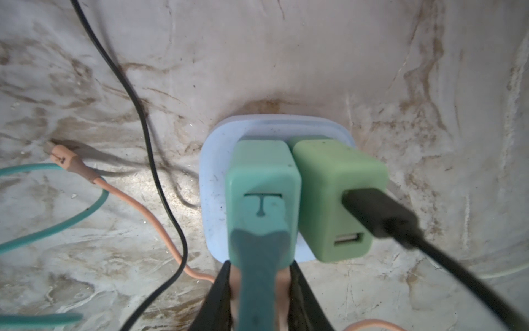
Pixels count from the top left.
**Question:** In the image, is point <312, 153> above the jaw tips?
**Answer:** Yes

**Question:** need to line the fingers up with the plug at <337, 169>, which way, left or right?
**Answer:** Right

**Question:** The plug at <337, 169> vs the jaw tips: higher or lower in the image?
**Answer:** Higher

